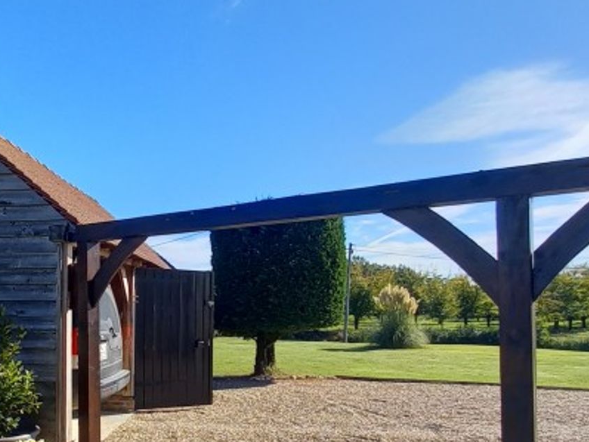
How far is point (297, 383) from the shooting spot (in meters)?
13.8

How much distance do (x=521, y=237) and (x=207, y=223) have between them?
2.63 m

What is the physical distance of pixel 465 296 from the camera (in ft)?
125

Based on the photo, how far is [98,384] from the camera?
6.00 m

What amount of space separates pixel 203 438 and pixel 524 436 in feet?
16.5

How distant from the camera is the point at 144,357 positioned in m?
9.92

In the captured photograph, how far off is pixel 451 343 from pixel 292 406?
21.6 meters

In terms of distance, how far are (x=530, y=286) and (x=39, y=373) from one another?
507cm

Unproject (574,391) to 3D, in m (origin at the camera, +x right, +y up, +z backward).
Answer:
(5.87, -3.86, -13.20)

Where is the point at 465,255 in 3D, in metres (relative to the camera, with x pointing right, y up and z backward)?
(1.13, -0.28, -4.19)

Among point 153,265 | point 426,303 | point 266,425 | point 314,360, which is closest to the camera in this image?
point 266,425

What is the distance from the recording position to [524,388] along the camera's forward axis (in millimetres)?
3943

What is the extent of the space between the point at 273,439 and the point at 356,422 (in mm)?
1932

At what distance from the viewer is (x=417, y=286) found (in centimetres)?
4475

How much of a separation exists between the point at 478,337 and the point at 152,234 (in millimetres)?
27821

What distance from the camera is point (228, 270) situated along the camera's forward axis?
14.7 metres

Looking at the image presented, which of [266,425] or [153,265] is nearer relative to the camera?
[266,425]

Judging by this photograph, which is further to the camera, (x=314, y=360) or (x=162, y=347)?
(x=314, y=360)

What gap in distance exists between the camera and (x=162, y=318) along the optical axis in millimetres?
10229

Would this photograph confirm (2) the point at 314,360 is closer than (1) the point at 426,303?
Yes

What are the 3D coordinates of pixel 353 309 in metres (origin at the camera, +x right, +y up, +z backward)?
(3.59, -6.17, -38.08)

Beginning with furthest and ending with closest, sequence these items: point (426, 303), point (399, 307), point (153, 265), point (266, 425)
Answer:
point (426, 303), point (399, 307), point (153, 265), point (266, 425)

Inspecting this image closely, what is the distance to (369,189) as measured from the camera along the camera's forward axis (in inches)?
179
